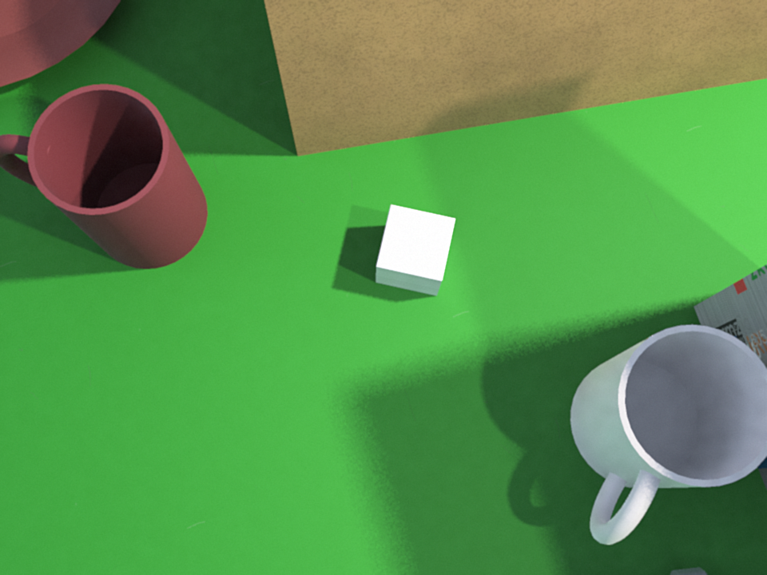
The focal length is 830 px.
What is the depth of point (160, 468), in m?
0.461
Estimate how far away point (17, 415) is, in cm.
46.7
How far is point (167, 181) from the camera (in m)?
0.410
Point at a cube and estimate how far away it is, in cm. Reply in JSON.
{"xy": [414, 250], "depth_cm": 45.6}
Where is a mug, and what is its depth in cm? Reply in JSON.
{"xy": [673, 418], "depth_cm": 46.8}
